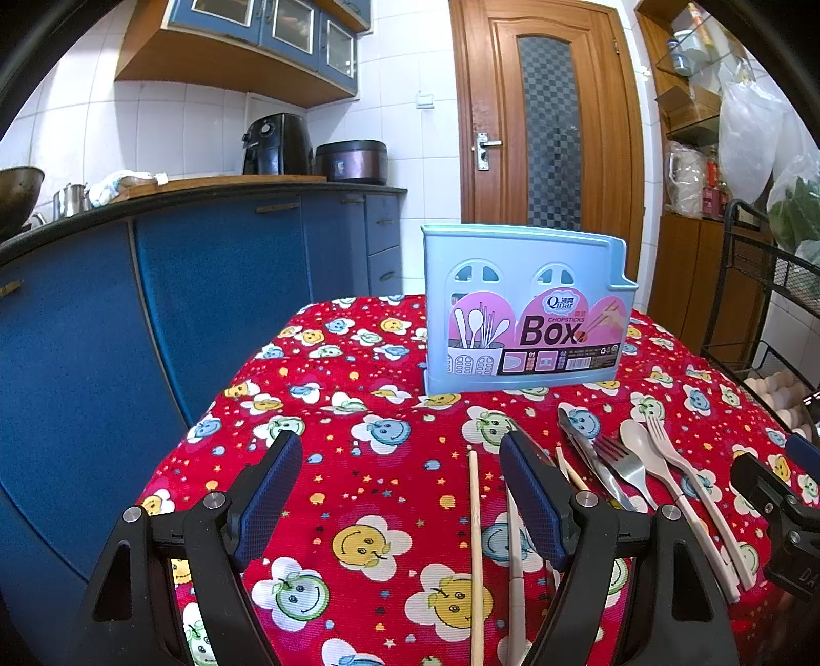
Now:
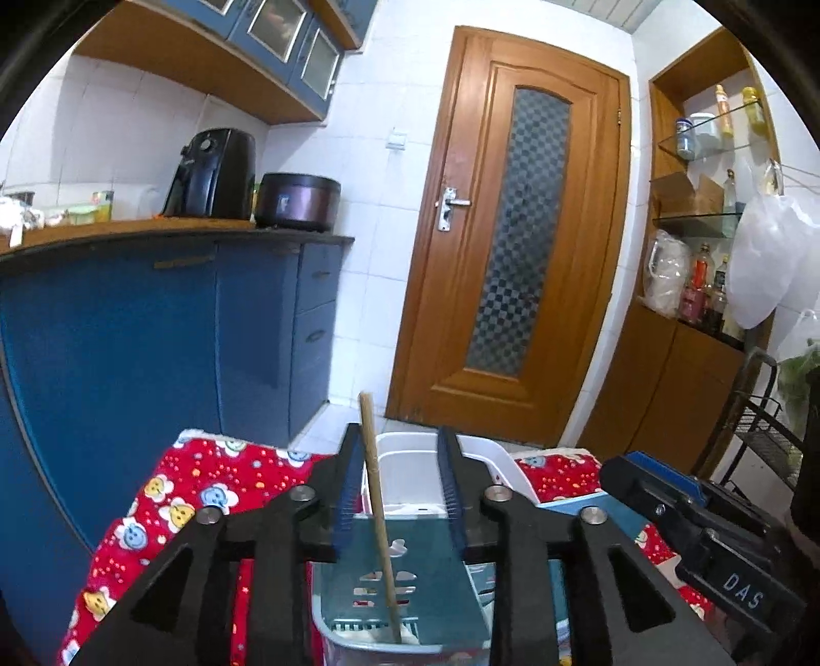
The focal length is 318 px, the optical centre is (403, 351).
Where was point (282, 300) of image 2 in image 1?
[355, 242]
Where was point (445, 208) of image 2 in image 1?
[480, 150]
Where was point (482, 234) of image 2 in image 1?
[517, 168]
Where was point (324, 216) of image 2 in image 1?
[377, 172]
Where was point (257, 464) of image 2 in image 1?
[365, 308]
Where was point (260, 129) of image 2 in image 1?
[301, 113]
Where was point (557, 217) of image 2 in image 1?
[581, 144]
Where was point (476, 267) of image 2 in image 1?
[518, 197]
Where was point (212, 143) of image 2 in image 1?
[270, 126]
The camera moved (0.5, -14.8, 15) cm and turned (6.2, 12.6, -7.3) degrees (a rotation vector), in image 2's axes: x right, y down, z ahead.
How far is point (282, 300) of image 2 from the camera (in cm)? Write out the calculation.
Match in image 1: (355, 242)
Lens distortion: too large to triangulate
Depth by eye ≈ 86.8 cm
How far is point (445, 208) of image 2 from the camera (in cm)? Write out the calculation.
Match in image 1: (480, 150)
Lens distortion: too large to triangulate
Depth by eye ≈ 114.5 cm
